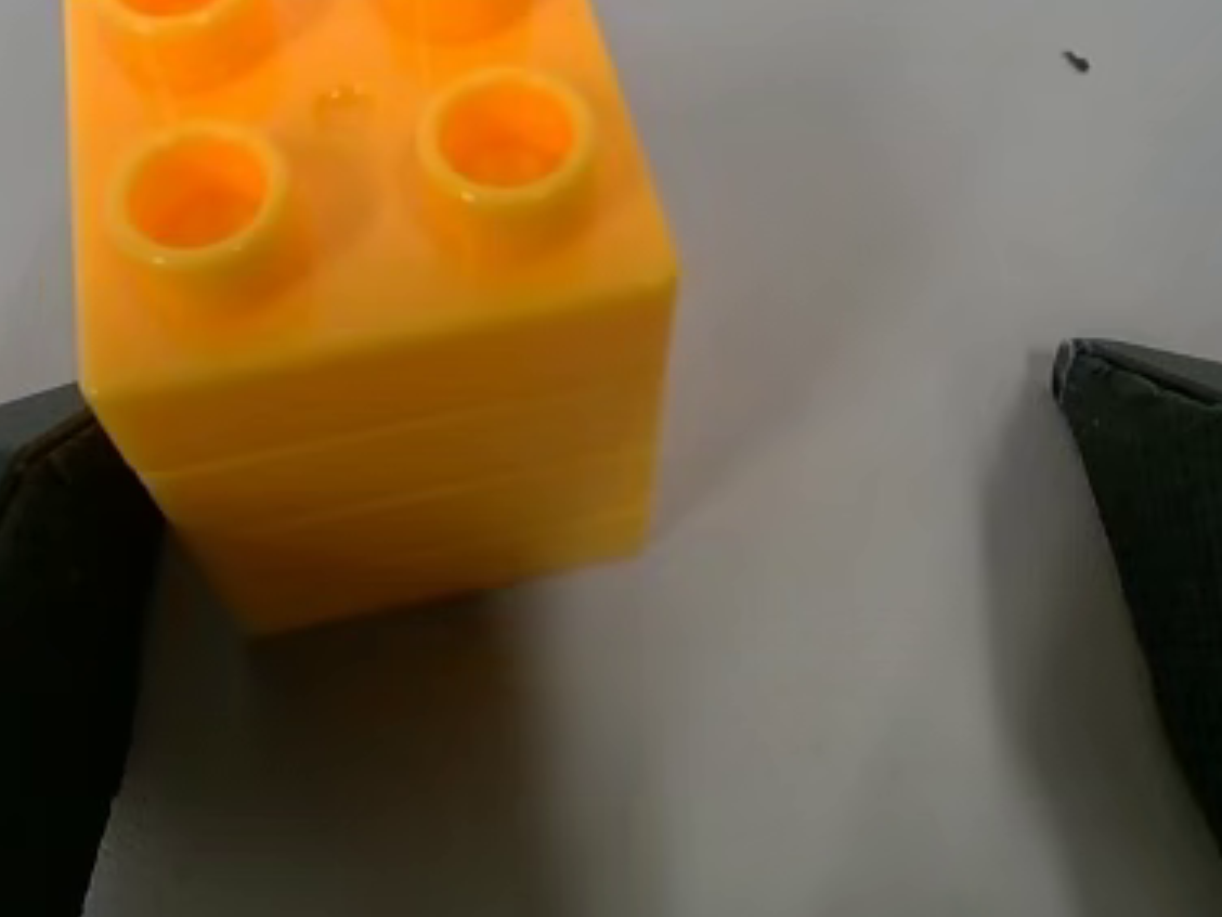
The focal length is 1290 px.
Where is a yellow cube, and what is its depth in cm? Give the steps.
Location: (362, 261)
Edges: (76, 299), (656, 201)
Size in the image = √((656 − 76)² + (299 − 201)²) = 588 px
Physical size ≈ 3.1 cm
Depth = focal length × physical size / size in the image = 1290 × 3.1 / 588 = 6.8 cm
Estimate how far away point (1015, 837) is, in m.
0.086
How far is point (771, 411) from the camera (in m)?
0.104
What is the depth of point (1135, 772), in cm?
8.8
